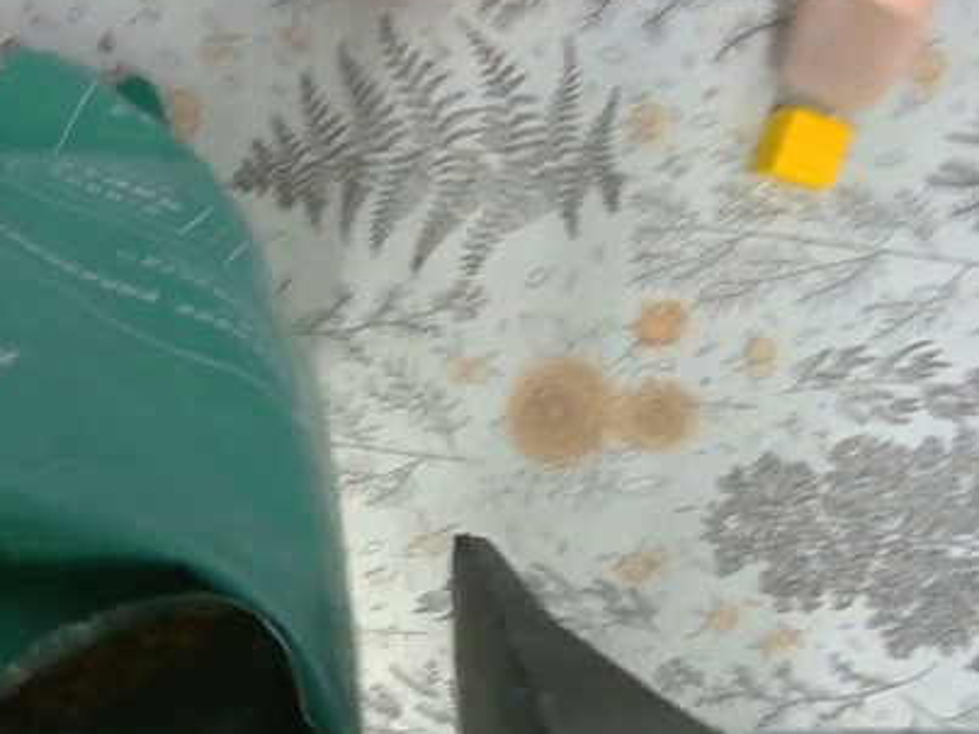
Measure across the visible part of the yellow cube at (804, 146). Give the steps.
Real size ≈ 3.0 cm
Edge pixels: (765, 134), (841, 159)
Size in pixels = √((841 − 765)² + (159 − 134)²) = 80 px
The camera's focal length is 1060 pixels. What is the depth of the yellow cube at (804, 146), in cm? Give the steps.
Depth = focal length × real size / size in pixels = 1060 × 3.0 / 80 = 39.8 cm
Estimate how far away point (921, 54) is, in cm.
42.0
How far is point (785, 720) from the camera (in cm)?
47.8
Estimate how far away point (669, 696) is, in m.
0.088
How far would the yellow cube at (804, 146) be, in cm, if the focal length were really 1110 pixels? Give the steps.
Depth = focal length × real size / size in pixels = 1110 × 3.0 / 80 = 41.6 cm
